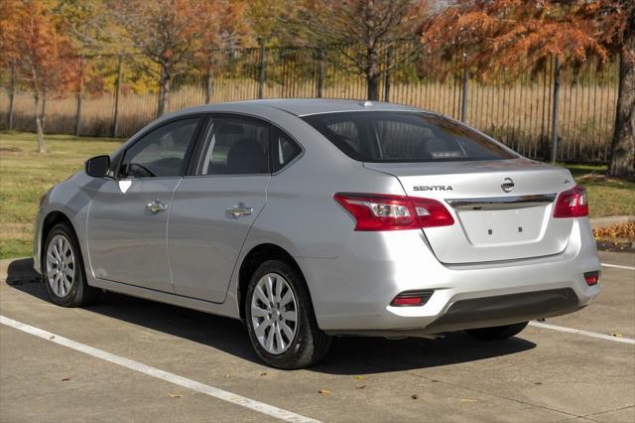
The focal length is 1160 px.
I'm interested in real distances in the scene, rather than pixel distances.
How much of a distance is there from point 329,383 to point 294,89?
25423 mm

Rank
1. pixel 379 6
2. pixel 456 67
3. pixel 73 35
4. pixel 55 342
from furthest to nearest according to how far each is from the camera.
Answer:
pixel 73 35 > pixel 379 6 > pixel 456 67 > pixel 55 342

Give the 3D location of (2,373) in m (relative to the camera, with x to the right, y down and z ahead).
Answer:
(-1.86, 0.96, 6.86)

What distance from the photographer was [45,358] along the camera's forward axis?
730 centimetres

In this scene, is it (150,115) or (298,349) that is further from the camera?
(150,115)

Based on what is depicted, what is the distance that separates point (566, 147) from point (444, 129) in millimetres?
17912

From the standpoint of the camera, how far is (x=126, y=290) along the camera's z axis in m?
8.37

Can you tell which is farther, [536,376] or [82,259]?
[82,259]

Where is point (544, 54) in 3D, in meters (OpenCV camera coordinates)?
(3.75, -2.60, 19.25)

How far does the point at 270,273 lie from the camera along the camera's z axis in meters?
7.03

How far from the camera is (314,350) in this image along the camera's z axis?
6.86 metres

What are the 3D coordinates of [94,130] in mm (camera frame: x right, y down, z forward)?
(-8162, -2963, 42656)

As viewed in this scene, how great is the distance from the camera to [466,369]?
7.05m

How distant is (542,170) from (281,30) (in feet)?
84.6

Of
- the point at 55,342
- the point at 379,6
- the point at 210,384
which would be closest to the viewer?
the point at 210,384

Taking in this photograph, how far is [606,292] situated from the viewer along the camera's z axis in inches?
393

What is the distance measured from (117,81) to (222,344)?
35.8m

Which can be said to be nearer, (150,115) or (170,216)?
(170,216)

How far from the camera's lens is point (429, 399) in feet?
20.6

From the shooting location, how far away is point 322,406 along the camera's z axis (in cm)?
611

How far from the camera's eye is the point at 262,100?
7973 millimetres

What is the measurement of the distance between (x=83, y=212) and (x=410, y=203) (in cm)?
327

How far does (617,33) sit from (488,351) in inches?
524
